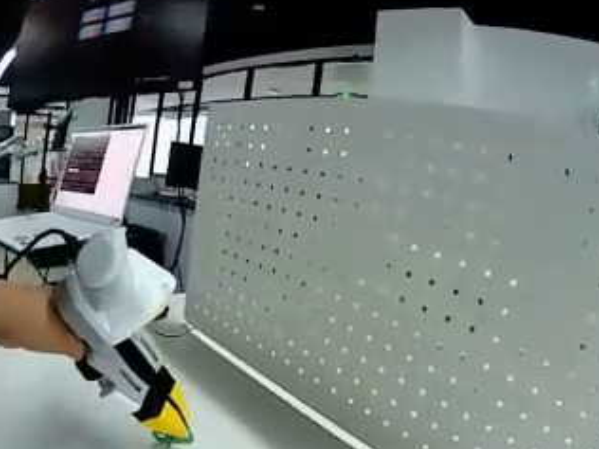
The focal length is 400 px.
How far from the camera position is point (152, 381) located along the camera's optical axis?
12.15 inches

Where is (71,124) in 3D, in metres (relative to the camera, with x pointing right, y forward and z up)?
(-2.287, 3.653, 1.172)

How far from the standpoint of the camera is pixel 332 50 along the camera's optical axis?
4.005 m

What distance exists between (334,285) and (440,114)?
21.5 cm

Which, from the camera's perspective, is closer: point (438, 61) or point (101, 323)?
point (101, 323)

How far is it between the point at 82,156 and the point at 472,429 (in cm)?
102.3

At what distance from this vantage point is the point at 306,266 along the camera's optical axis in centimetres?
46.7

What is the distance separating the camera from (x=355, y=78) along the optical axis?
155.53 inches

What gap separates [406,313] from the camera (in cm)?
37.8

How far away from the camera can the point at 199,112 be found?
5.698 metres

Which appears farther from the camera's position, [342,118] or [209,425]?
[342,118]

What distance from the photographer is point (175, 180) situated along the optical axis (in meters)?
2.882

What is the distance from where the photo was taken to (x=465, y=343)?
1.097ft

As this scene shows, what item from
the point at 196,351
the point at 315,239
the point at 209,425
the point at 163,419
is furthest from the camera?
the point at 196,351

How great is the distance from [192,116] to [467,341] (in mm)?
5902

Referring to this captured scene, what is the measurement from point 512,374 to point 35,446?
449 millimetres

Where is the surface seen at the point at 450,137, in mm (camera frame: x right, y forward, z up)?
(142, 354, 86)

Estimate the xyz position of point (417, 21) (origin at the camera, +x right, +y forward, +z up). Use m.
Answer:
(0.968, 2.762, 1.601)

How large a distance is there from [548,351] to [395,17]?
320.5cm

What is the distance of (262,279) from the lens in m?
0.515

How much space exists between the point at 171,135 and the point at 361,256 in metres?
5.998

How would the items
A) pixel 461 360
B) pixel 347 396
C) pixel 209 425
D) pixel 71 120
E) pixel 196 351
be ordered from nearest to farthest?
pixel 461 360 < pixel 209 425 < pixel 347 396 < pixel 196 351 < pixel 71 120

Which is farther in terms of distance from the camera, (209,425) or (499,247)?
(209,425)
